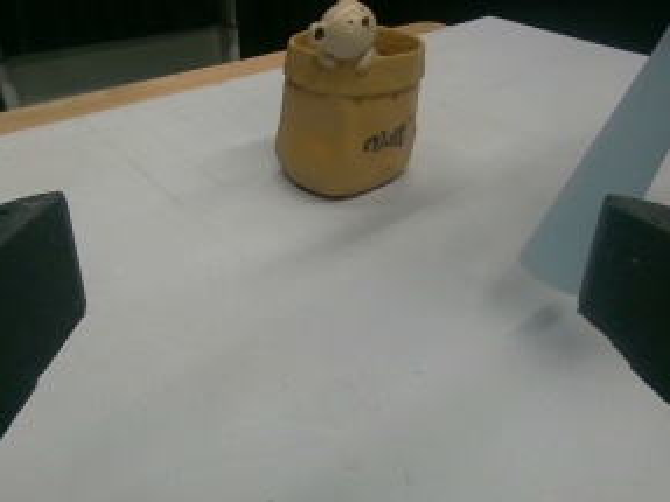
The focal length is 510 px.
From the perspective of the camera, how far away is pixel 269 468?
16.0cm

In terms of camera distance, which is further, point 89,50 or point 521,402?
point 89,50

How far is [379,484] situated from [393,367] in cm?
4.7

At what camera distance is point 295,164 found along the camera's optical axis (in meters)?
0.286

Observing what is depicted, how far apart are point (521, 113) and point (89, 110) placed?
0.355 meters

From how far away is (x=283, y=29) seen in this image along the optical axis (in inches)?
77.71

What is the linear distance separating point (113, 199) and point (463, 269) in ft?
0.632

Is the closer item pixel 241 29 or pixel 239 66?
pixel 239 66

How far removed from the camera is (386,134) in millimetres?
277

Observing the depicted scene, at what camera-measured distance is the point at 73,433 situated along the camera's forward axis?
6.45 inches

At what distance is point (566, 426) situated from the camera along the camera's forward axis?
17.9 cm

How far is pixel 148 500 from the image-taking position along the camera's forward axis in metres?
0.149

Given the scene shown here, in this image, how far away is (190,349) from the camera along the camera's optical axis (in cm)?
19.6

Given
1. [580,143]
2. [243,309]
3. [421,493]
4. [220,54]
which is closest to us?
[421,493]

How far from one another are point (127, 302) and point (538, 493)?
17.0 cm

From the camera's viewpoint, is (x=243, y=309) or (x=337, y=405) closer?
(x=337, y=405)

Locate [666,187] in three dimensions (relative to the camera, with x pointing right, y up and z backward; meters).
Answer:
(0.202, 0.039, -0.319)

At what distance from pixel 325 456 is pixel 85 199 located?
0.203 m

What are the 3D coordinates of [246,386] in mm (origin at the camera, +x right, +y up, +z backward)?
(-33, -49, -184)

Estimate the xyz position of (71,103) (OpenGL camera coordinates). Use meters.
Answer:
(-0.230, 0.128, -0.426)

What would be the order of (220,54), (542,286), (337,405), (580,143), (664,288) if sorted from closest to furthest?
(664,288) → (337,405) → (542,286) → (580,143) → (220,54)

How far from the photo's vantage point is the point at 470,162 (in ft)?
1.103

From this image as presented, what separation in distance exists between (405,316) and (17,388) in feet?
0.550
